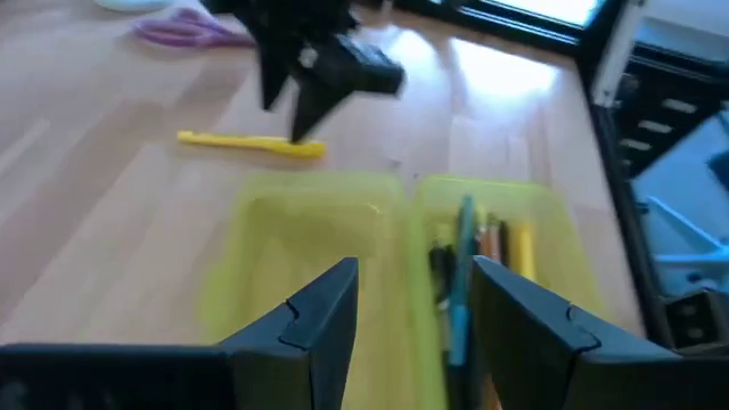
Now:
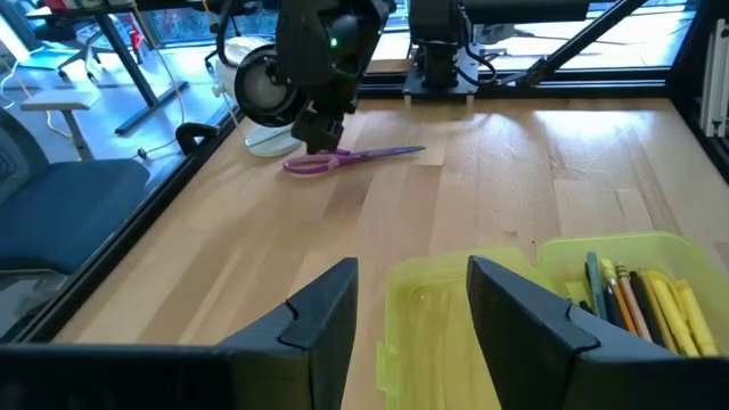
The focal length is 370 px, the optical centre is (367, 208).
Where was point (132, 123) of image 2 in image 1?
out of view
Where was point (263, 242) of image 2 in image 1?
[83, 120]
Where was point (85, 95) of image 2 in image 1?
out of view
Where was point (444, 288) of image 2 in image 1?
[308, 211]
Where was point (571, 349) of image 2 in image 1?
on the gripper
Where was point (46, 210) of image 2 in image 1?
out of view
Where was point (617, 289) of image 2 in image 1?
[484, 237]
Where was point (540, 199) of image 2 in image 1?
[433, 132]
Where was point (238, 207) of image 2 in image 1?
[53, 67]
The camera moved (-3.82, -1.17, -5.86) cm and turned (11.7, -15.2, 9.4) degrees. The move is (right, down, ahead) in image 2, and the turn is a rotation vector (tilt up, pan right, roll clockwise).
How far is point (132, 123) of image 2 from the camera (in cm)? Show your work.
In image 1: out of view, so can't triangulate
Depth by eye ≈ 283.1 cm
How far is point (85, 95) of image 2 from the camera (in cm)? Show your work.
In image 1: out of view, so can't triangulate
Depth by eye ≈ 130.5 cm
